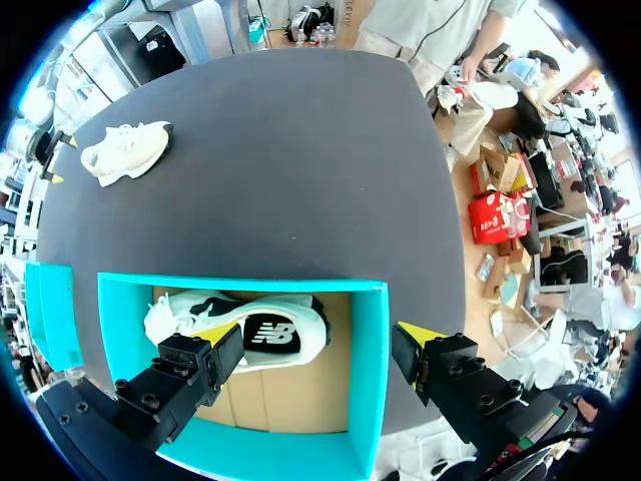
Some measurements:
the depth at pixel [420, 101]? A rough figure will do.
41 cm
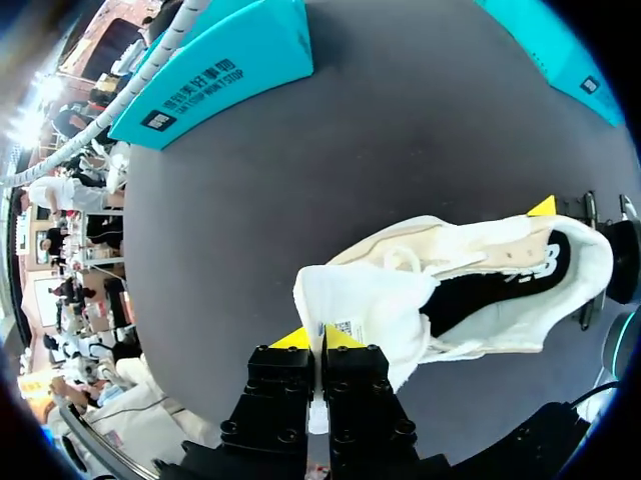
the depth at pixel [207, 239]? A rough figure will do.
28 cm
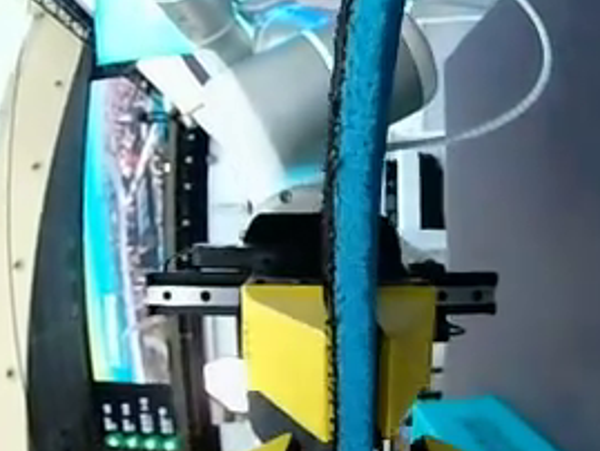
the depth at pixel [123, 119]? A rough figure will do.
622 cm
